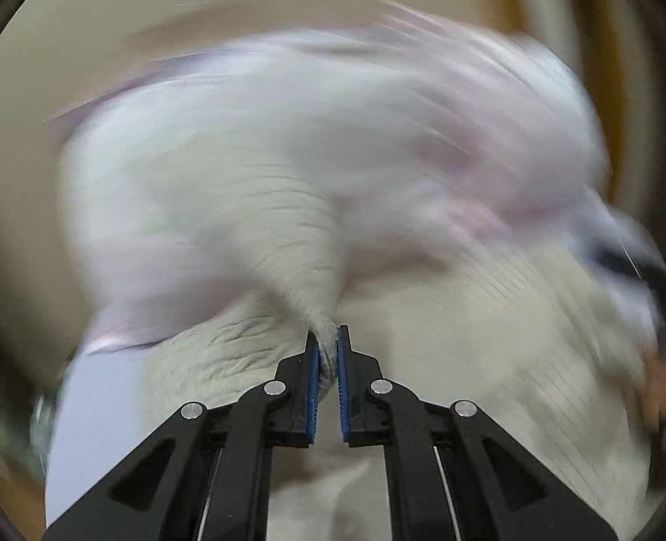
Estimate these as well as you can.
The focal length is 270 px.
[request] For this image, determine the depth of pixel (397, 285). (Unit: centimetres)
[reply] 31.1
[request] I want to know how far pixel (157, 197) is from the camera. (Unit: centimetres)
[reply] 21.6
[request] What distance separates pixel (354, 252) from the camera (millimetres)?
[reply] 286
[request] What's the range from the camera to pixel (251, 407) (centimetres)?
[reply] 6.5
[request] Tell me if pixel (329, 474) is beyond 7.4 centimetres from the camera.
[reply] yes
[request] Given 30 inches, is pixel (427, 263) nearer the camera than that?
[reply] yes
